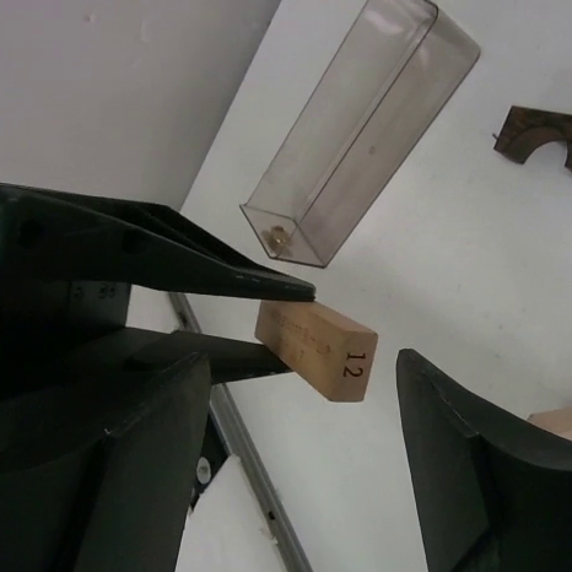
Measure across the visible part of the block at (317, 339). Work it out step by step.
Physical size ≈ 2.7 cm
Edges: (299, 375), (333, 310)
Apparent size = √((333 − 299)² + (375 − 310)²) = 73 px
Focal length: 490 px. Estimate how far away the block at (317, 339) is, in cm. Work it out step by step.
Depth = focal length × physical size / apparent size = 490 × 2.7 / 73 = 18.1 cm
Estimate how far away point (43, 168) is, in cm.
64.1
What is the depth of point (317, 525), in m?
0.43
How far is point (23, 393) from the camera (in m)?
0.13
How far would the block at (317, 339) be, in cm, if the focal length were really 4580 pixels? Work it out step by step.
Depth = focal length × physical size / apparent size = 4580 × 2.7 / 73 = 169.4 cm
